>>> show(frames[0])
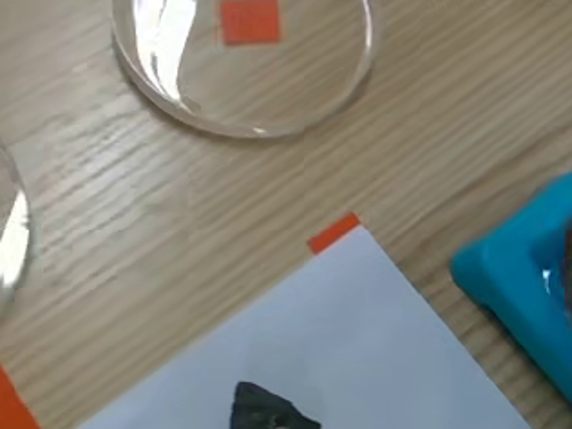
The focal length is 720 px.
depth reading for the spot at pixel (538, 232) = 22.5 cm
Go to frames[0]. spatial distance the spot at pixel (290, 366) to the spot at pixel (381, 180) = 7.0 cm
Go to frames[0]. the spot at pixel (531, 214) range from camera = 22.8 cm
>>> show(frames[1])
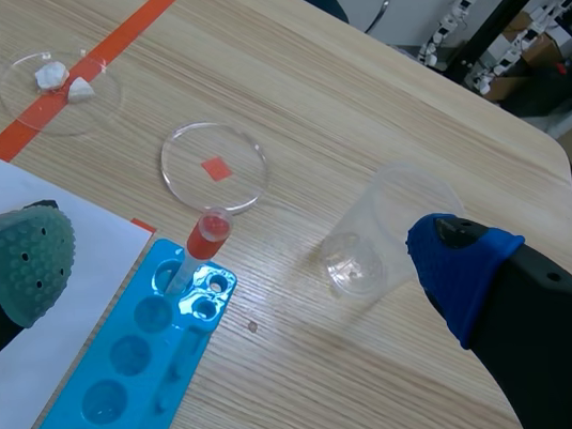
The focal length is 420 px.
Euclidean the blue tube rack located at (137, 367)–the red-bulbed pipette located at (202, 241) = 8.8 cm
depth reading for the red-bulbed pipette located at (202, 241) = 15.3 cm
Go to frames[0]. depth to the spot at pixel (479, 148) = 25.1 cm
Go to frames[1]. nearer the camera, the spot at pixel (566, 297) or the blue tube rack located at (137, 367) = The spot at pixel (566, 297)
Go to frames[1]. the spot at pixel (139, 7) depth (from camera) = 42.3 cm
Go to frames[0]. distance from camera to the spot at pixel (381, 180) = 23.9 cm
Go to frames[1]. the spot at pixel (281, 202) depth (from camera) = 36.4 cm
